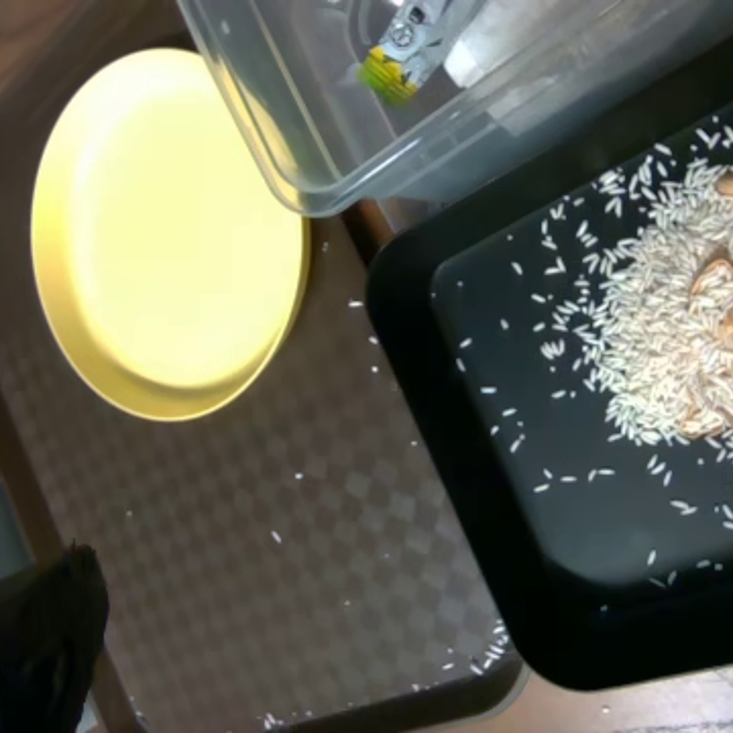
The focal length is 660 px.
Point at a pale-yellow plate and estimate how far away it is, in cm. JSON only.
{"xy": [167, 241], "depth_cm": 35.1}
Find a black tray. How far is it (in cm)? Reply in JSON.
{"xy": [611, 632], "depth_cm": 26.9}
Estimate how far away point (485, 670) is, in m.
0.300
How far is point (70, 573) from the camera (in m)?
0.087
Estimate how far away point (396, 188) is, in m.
0.212
